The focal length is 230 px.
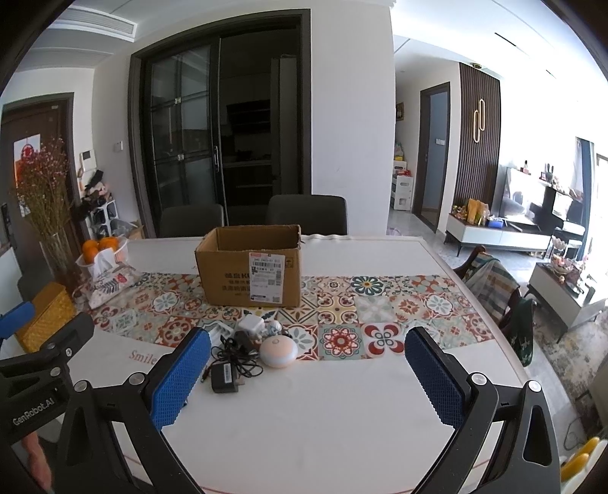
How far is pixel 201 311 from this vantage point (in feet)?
1.751

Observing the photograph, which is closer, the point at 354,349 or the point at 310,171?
the point at 354,349

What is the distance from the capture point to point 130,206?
1696 millimetres

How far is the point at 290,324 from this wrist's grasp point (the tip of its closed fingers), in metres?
0.388

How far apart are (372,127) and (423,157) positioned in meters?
2.402

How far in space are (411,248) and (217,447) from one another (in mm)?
851

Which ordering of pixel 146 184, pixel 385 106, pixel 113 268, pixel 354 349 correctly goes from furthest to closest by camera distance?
pixel 146 184 > pixel 385 106 > pixel 113 268 > pixel 354 349

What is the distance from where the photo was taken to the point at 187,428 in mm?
272

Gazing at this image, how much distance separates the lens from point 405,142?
3.470 m

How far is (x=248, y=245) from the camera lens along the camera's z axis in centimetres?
61.3

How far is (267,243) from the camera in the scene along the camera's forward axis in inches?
24.02

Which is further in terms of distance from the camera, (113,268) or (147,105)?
(147,105)

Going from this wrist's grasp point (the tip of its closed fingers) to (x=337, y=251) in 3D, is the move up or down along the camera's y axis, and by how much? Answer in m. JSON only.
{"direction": "up", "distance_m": 0.073}

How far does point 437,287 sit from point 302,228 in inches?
25.97

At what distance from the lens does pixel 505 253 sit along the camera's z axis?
2335 mm

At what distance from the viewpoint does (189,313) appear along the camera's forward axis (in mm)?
520

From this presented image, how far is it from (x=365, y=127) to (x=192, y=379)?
1727mm

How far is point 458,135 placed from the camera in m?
2.027

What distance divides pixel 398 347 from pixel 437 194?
380.6 centimetres

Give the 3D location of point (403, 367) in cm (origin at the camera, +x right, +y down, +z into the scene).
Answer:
(18.4, 20.1, 38.8)

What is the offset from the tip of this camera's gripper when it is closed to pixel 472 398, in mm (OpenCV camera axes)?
(56, 11, -74)

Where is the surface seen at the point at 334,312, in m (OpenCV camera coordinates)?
(0.064, 0.118, 0.536)

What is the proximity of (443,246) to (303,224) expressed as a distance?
7.426 feet

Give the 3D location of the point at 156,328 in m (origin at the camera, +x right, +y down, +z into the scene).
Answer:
(-0.365, 0.161, 0.465)

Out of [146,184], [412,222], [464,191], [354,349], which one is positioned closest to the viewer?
[354,349]

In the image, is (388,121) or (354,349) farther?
(388,121)

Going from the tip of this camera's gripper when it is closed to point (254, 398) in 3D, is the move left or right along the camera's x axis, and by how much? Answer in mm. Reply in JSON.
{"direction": "left", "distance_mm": 90}
